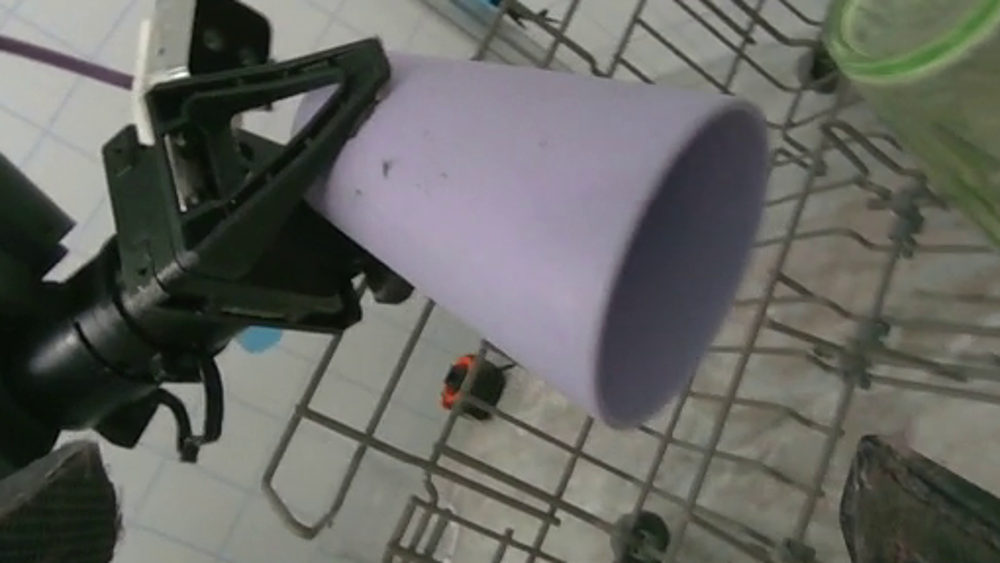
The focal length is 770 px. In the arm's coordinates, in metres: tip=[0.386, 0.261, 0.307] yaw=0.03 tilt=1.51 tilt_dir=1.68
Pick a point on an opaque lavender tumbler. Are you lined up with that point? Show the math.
Opaque lavender tumbler: at (573, 210)
Where the gripper would land if lowered vertically: below the image
Error right in the image ≈ 0.006 m
Error up in the image ≈ 0.076 m
Image right, in the arm's axes = (cos(yaw), sin(yaw)) = (cos(0.03), sin(0.03)) = (1.000, 0.030)
Image up, in the arm's axes = (-sin(yaw), cos(yaw)) = (-0.030, 1.000)
Move = error right × image right + error up × image up = 0.006 × (1.000, 0.030) + 0.076 × (-0.030, 1.000) = (0.004, 0.076) m
Goal = tip + move = (0.386, 0.261) + (0.004, 0.076) = (0.390, 0.337) m
Distance to move = √(0.004² + 0.076²) = 0.076 m
Lined up (within 0.02 m)? 0.076 ≥ 0.02, so no
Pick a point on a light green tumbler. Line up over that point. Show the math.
Light green tumbler: at (951, 28)
Where the gripper would land if lowered vertically: below the image
Error right in the image ≈ 0.090 m
Error up in the image ≈ 0.159 m
Image right, in the arm's axes = (cos(yaw), sin(yaw)) = (cos(0.03), sin(0.03)) = (1.000, 0.030)
Image up, in the arm's axes = (-sin(yaw), cos(yaw)) = (-0.030, 1.000)
Move = error right × image right + error up × image up = 0.090 × (1.000, 0.030) + 0.159 × (-0.030, 1.000) = (0.085, 0.162) m
Goal = tip + move = (0.386, 0.261) + (0.085, 0.162) = (0.471, 0.423) m
Distance to move = √(0.085² + 0.162²) = 0.183 m
Lined up to begin with (within 0.02 m)? 0.183 ≥ 0.02, so no
